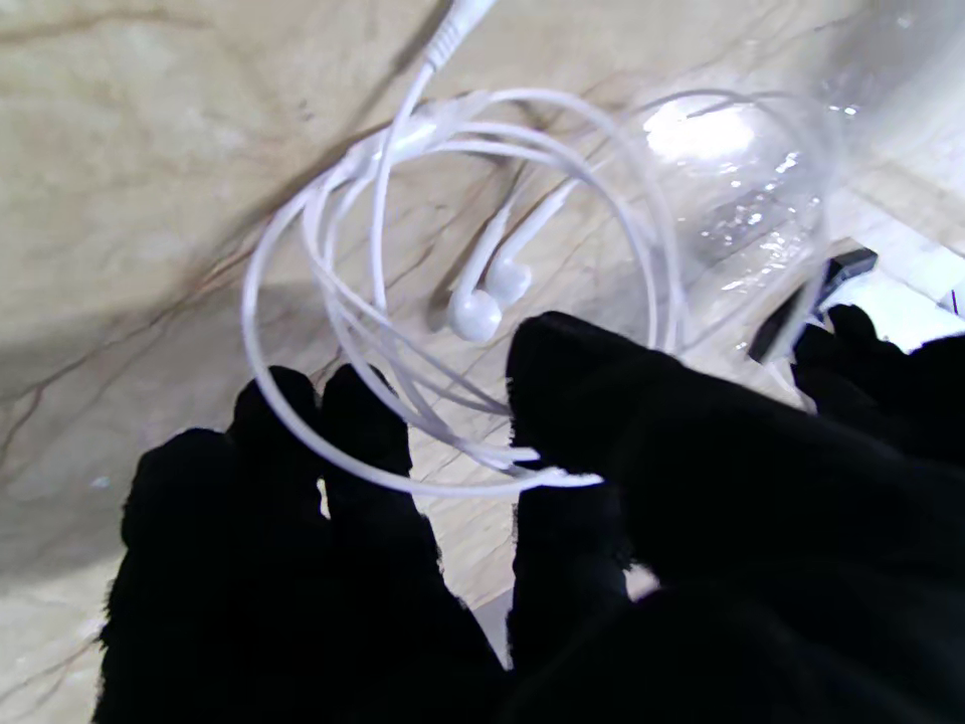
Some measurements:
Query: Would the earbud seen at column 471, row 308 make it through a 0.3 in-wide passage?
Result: no
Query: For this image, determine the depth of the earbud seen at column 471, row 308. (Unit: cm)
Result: 17 cm
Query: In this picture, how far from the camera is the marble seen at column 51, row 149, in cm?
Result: 9 cm
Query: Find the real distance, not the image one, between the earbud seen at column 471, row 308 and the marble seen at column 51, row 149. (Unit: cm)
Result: 11 cm
